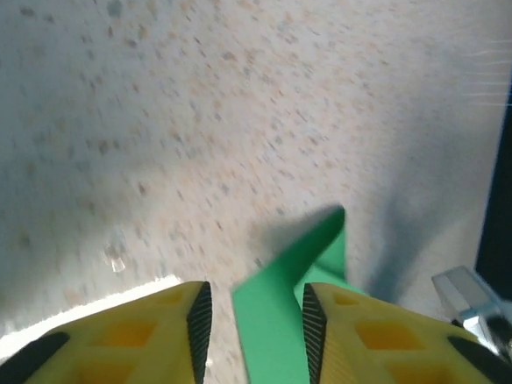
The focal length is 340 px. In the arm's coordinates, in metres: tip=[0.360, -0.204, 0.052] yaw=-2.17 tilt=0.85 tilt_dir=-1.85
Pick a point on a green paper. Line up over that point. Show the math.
Green paper: at (265, 301)
Going straight down, the gripper lands at: (166, 248)
Error right in the image ≈ 0.053 m
Error up in the image ≈ -0.047 m
Image right, in the arm's axes = (cos(yaw), sin(yaw)) = (cos(-2.17), sin(-2.17)) = (-0.564, -0.826)
Image up, in the arm's axes = (-sin(yaw), cos(yaw)) = (0.826, -0.564)
Move = error right * image right + error up * image up = 0.053 * (-0.564, -0.826) + (-0.047) * (0.826, -0.564) = (-0.069, -0.017) m
Target = tip + move = (0.360, -0.204) + (-0.069, -0.017) = (0.291, -0.221) m
Distance to move = sqrt((-0.069)^2 + (-0.017)^2) = 0.071 m
Lined up before the move (within 0.02 m)? 0.071 >= 0.02, so no
